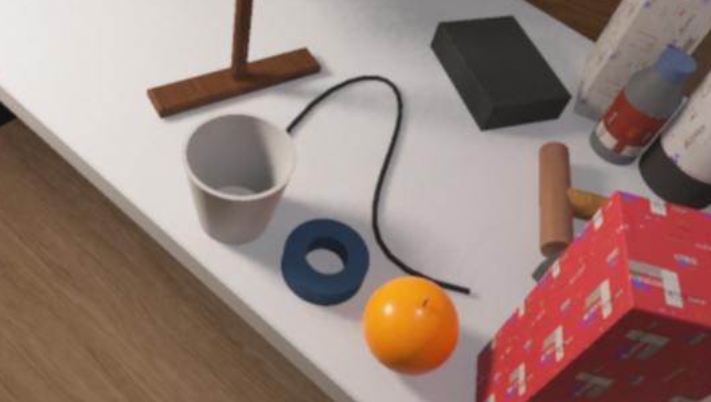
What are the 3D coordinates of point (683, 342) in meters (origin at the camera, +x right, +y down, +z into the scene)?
(0.146, 0.063, 0.302)

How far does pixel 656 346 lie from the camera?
12.16 inches

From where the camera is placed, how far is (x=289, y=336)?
0.470 meters

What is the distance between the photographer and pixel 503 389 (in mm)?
419

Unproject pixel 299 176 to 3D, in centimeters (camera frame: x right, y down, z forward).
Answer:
(-4.8, -2.1, 55.4)

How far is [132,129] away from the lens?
21.57 inches

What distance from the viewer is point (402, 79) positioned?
25.53 inches

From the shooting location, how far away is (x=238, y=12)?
0.527 meters

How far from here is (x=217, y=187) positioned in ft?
1.715

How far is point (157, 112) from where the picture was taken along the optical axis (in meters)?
0.556

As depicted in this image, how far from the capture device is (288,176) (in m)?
0.455

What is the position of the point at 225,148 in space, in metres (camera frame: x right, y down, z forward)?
(-0.099, -0.040, 0.499)
